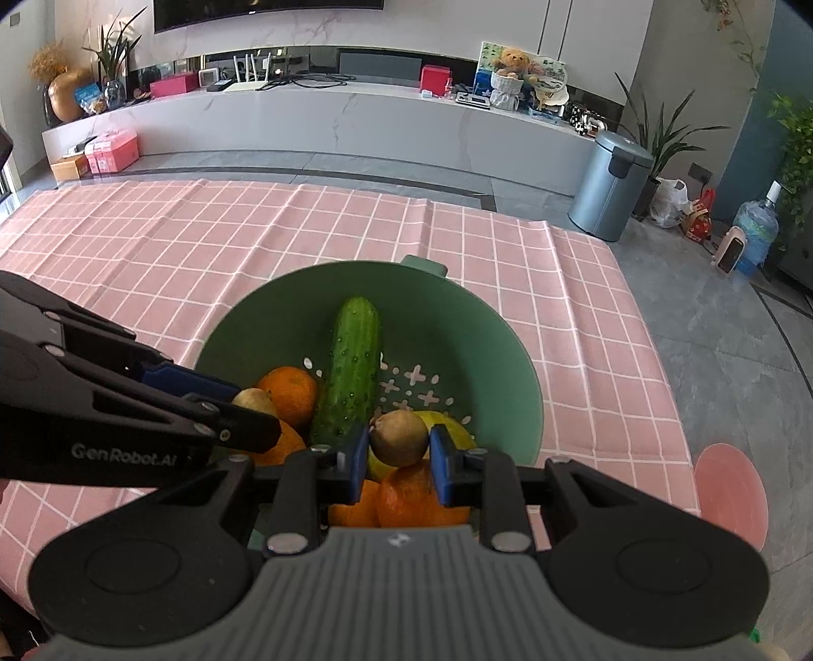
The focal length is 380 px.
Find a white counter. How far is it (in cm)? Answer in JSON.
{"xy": [305, 121], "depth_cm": 139.0}
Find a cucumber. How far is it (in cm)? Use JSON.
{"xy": [353, 365], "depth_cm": 22.8}
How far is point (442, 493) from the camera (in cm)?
9.5
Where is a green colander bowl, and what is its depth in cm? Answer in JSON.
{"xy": [488, 355], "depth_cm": 24.1}
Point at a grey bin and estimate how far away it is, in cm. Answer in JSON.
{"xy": [607, 182], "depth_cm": 112.5}
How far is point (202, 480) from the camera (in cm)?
7.9
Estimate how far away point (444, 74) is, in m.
1.288
